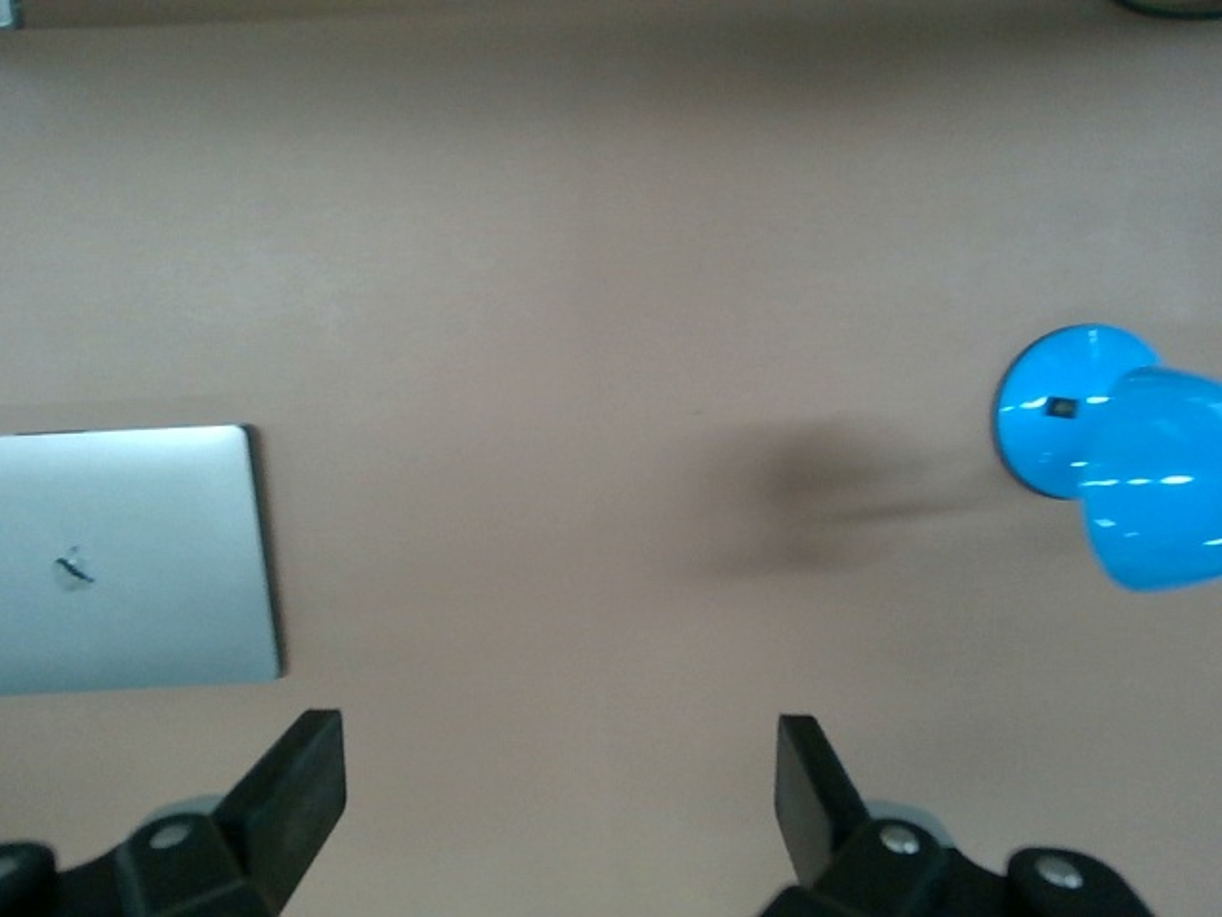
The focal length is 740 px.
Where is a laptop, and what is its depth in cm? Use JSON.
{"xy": [134, 562], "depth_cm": 58.2}
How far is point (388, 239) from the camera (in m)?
0.562
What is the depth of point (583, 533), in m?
0.600
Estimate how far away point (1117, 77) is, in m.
0.561
